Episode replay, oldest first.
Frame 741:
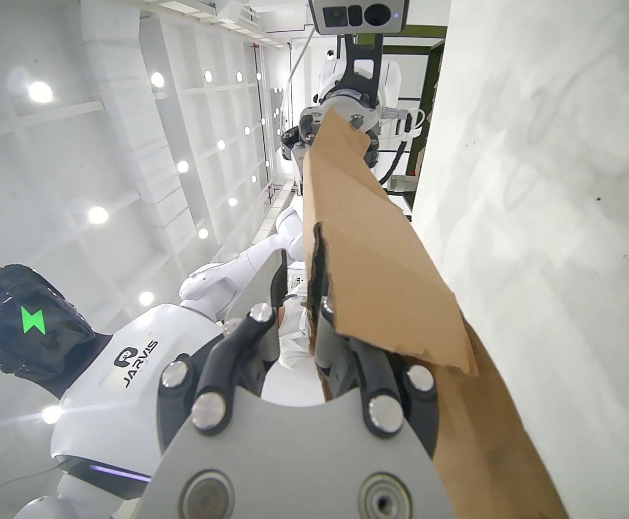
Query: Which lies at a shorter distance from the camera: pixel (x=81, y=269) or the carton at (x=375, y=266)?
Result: The closer one is the carton at (x=375, y=266).
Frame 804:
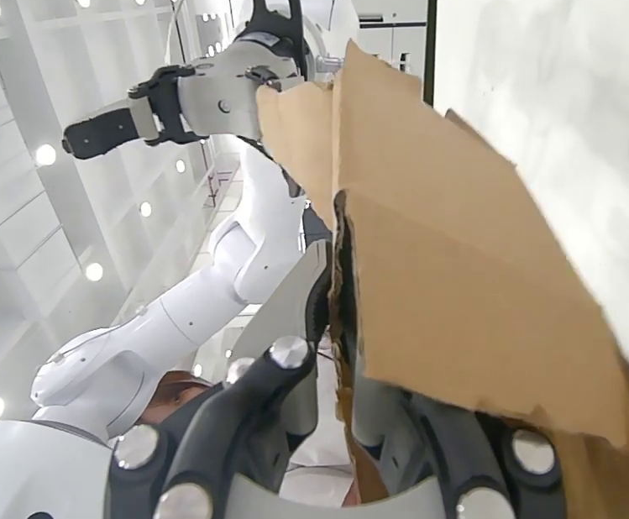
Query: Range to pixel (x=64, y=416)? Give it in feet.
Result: Roughly 1.6 ft from the viewpoint.
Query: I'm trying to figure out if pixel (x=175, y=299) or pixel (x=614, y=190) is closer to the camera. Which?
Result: Going with pixel (x=614, y=190).
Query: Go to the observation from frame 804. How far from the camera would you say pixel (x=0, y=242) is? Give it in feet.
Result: 13.1 ft or so.
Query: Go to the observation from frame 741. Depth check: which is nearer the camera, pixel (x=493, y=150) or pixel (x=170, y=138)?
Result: Should be pixel (x=493, y=150).
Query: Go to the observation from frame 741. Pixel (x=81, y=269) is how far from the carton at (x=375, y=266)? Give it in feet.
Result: Roughly 15.4 ft in a straight line.
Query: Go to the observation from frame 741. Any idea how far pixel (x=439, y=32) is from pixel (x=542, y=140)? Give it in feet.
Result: About 2.2 ft apart.
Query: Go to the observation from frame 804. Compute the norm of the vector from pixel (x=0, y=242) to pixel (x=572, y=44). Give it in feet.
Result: 16.2 ft
